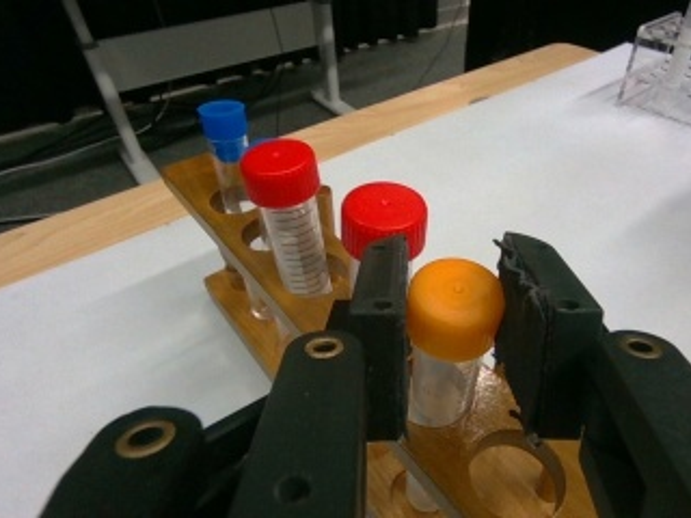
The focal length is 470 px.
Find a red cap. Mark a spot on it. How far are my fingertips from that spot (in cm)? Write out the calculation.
Where the fingertips would meet: at (450, 291), depth ~ 11.4 cm
Red cap: at (383, 210), depth ~ 10.1 cm
Forward = object depth - fingertip depth = 10.1 - 11.4 = -1.3 cm
Right of the fingertips ~ -1.5 cm
Down from the fingertips ~ -1.8 cm
Straight-line distance = sqrt(forward**2 + right**2 + down**2) = sqrt((-1.3)**2 + (-1.5)**2 + (-1.8)**2) = 2.7 cm
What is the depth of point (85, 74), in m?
1.75
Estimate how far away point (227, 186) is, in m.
0.19
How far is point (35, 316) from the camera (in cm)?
25.9
